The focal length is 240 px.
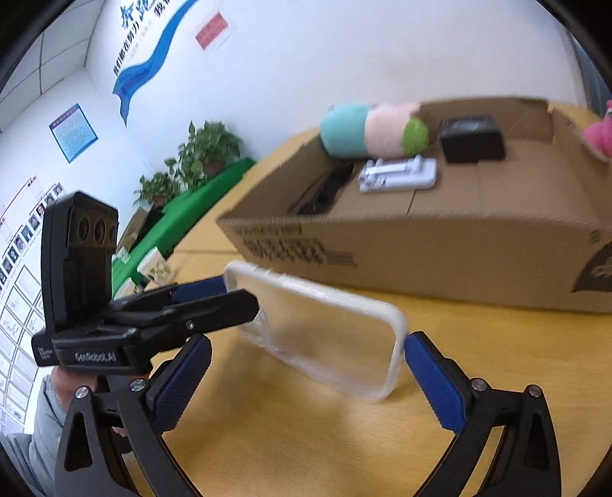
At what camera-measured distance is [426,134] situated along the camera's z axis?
28.7cm

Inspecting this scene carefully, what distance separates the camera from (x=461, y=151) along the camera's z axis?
24.7 cm

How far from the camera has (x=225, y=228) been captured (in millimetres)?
248

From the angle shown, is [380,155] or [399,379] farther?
[380,155]

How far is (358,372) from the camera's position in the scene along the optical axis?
0.156 meters

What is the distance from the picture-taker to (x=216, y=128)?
1033mm

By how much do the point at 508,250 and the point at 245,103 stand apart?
1.242 meters

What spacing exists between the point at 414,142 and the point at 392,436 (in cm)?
36.1

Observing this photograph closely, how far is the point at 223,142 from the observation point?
106.8 cm

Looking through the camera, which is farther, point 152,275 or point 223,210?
point 223,210

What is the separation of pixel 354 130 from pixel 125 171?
7.624 feet

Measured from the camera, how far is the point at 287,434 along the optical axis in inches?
5.63

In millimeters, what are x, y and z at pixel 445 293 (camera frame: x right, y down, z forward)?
(107, 22, 158)

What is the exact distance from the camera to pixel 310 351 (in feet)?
0.616

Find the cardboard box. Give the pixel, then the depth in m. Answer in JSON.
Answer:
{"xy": [439, 245], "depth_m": 0.129}

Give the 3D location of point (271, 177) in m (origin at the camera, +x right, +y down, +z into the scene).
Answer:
(-0.049, -0.122, 0.307)

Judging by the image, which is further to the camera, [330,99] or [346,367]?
[330,99]

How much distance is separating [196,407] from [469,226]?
0.281m

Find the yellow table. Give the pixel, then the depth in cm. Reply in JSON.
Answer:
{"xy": [306, 440], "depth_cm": 13.4}
